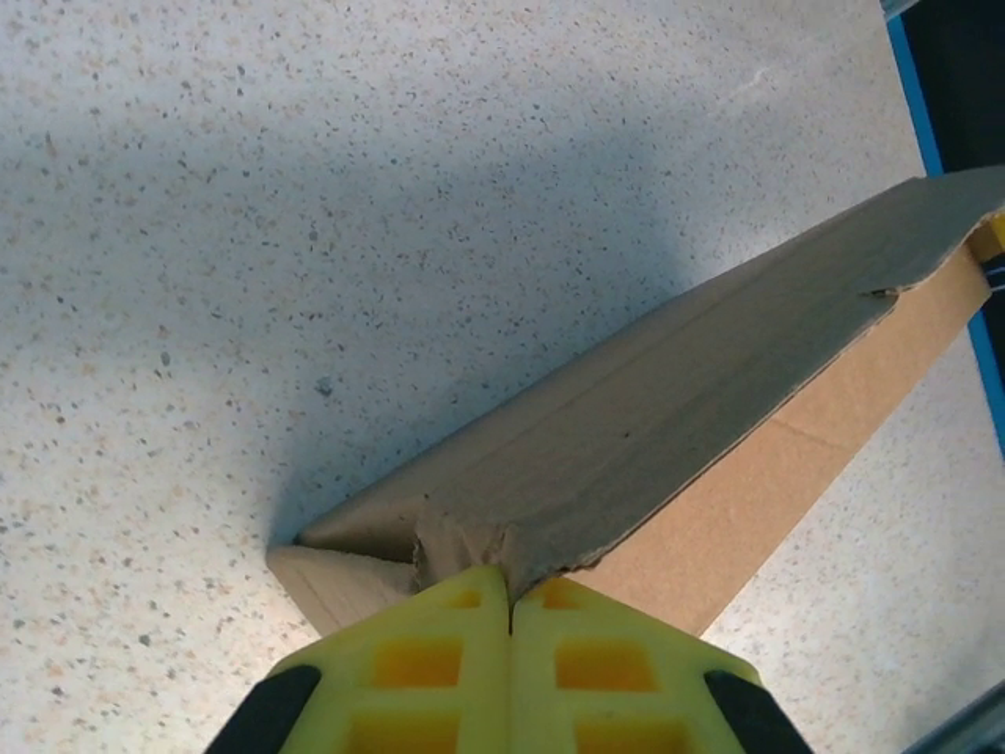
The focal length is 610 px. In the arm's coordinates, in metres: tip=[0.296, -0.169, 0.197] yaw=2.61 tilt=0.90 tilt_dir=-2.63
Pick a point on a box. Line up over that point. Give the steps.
Box: at (674, 423)
Spot straight below the gripper: (298, 568)
Offset right in the image: about 0.046 m
Offset up in the image: about 0.034 m
Image right, in the arm's axes = (cos(yaw), sin(yaw)) = (cos(2.61), sin(2.61)) = (-0.862, 0.507)
Image up, in the arm's axes = (-sin(yaw), cos(yaw)) = (-0.507, -0.862)
Move = offset right * image right + offset up * image up = 0.046 * (-0.862, 0.507) + 0.034 * (-0.507, -0.862) = (-0.057, -0.006) m
New position = tip + move = (0.296, -0.169) + (-0.057, -0.006) = (0.239, -0.175) m
Distance to move = sqrt((-0.057)^2 + (-0.006)^2) = 0.057 m
Lined up before the move (within 0.02 m)? 0.057 >= 0.02, so no
